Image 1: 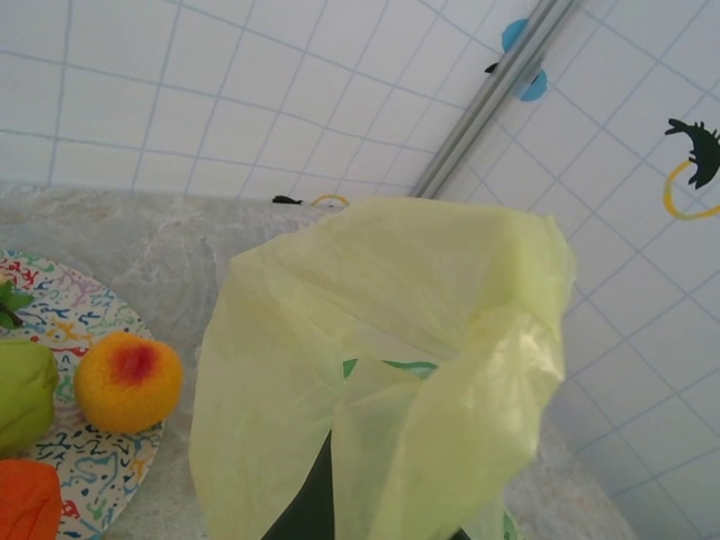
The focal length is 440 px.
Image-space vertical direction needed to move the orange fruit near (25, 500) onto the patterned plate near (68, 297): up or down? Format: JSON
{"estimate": "up"}
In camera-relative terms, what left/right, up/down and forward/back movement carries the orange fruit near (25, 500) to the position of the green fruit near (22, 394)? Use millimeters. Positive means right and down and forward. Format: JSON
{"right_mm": -24, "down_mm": -42, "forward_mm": 28}
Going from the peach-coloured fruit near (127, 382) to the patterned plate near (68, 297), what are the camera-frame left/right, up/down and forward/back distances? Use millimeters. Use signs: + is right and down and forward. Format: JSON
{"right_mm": -89, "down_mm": -47, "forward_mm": 79}
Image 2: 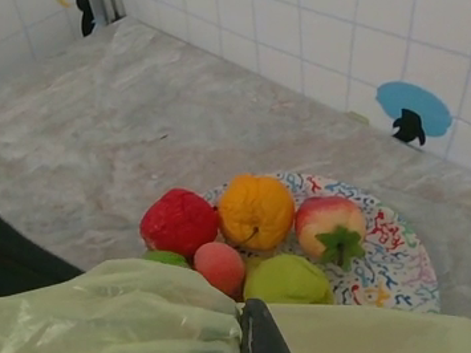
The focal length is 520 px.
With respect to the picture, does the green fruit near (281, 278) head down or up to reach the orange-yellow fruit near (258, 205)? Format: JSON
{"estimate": "up"}
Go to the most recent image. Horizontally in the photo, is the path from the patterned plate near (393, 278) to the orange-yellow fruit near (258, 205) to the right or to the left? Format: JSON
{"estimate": "left"}
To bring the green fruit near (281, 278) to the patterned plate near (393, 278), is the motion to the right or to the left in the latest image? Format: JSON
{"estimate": "right"}
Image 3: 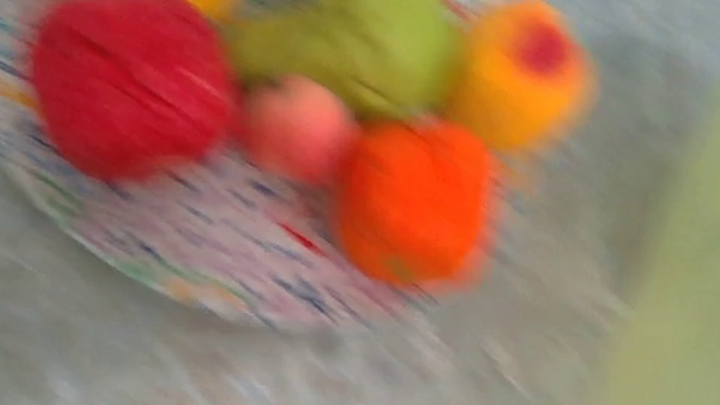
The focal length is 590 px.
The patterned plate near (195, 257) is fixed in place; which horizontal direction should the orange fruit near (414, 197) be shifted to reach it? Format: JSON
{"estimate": "left"}
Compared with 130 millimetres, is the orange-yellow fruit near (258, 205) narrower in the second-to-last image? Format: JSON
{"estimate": true}
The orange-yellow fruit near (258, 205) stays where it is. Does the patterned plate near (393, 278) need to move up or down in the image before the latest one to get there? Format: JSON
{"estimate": "up"}
